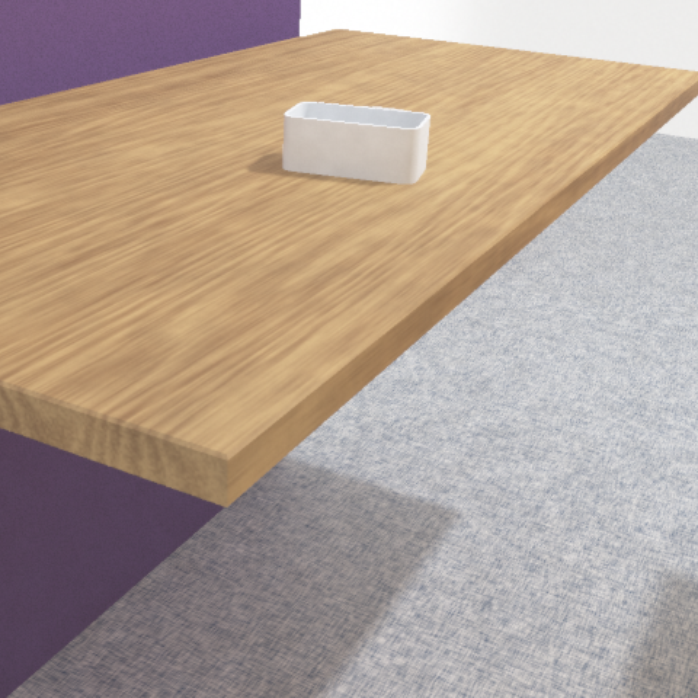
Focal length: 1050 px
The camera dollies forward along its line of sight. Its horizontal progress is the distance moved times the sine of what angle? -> 65°
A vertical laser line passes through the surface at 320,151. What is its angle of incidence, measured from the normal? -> 90°
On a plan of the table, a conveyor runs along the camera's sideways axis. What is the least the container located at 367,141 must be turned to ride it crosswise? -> 78°
